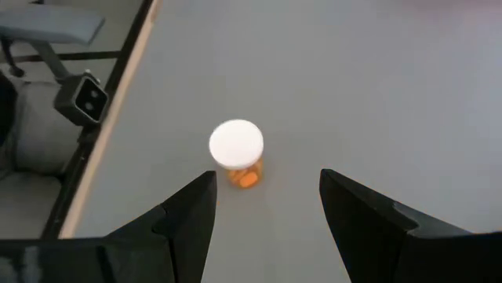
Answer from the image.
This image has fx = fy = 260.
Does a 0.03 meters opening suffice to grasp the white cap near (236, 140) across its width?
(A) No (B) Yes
(A)
